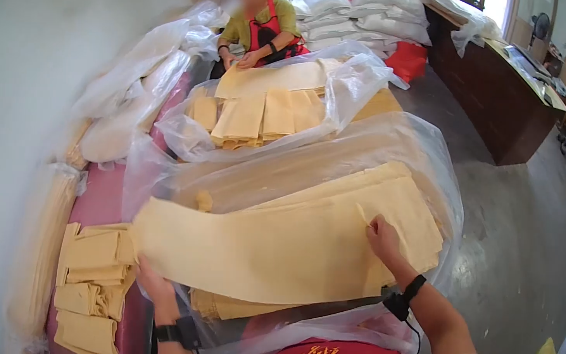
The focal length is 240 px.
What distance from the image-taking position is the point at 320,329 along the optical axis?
1.465 ft

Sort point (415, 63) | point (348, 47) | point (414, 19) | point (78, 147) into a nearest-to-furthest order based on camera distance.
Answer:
point (78, 147)
point (348, 47)
point (414, 19)
point (415, 63)

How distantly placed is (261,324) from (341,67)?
109.5 cm

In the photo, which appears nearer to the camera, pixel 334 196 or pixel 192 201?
pixel 334 196

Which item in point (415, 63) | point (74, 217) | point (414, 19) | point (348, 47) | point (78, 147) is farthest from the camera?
point (415, 63)

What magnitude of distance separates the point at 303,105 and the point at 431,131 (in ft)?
1.80

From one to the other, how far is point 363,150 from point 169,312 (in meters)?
0.77

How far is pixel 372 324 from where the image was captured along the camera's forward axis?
0.46 metres

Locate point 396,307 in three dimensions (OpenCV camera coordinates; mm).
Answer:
(255, 283, 422)

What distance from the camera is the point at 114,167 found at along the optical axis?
2.492 ft

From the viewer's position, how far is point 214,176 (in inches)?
31.26

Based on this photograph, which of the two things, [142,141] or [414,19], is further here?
[414,19]

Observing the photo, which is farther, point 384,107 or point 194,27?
point 194,27

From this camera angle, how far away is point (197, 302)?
1.838ft

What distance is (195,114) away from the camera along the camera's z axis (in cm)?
100.0

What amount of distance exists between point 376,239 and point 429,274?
0.24m

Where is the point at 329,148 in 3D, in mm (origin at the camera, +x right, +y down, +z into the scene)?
(165, -101, 827)

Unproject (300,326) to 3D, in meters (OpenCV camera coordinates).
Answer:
(0.044, 0.335, 0.458)

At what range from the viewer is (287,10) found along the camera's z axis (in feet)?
3.65

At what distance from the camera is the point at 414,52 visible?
1.83 meters

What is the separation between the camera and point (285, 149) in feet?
2.69

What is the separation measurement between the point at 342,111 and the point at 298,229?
0.50 m

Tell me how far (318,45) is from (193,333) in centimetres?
217.5
